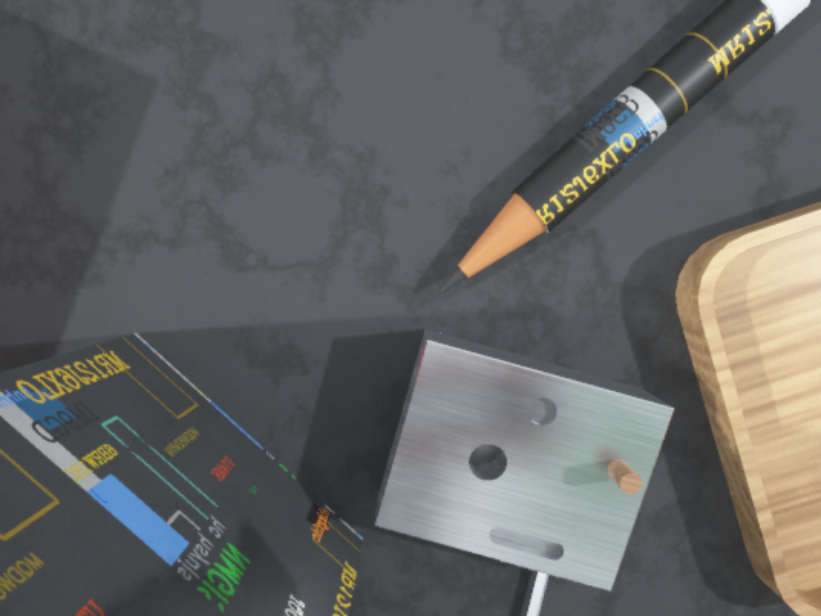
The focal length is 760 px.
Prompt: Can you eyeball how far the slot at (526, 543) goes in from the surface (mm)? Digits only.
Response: 5

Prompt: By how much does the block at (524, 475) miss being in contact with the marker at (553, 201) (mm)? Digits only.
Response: 14

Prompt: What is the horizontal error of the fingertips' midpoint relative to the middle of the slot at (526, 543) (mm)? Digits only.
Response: 33

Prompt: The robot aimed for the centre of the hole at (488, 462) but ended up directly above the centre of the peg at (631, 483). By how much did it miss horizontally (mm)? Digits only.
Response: 39

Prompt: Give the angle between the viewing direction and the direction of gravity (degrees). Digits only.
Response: 4

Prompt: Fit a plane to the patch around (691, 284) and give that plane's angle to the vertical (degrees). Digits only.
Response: 0

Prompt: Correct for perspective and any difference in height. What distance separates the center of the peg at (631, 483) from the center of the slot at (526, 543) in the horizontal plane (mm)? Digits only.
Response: 36

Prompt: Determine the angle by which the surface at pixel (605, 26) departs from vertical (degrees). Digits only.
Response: 90

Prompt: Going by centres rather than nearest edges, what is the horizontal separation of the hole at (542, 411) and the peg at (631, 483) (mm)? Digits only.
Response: 29

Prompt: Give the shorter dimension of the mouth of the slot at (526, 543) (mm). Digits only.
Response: 5

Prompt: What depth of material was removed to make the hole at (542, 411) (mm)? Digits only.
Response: 3

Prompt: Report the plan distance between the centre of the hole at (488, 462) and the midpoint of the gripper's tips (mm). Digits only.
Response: 15

